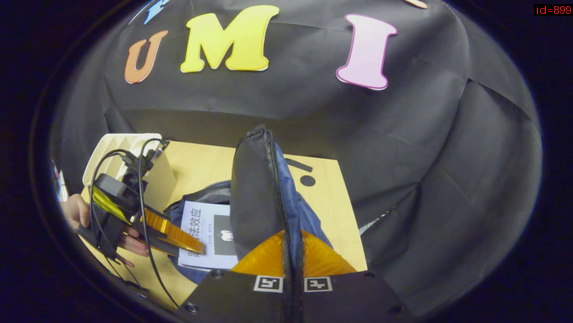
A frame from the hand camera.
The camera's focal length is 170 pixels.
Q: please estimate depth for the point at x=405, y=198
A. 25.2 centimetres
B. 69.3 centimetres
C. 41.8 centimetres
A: B
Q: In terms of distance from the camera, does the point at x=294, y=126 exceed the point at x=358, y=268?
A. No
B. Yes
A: B
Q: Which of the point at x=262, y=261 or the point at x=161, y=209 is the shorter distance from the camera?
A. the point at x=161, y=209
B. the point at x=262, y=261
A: B
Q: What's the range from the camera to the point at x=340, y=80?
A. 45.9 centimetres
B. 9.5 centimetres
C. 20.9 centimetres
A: A
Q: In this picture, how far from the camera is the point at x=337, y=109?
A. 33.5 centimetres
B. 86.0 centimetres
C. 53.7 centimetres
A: C
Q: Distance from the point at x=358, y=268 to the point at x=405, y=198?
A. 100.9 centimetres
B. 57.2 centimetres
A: B
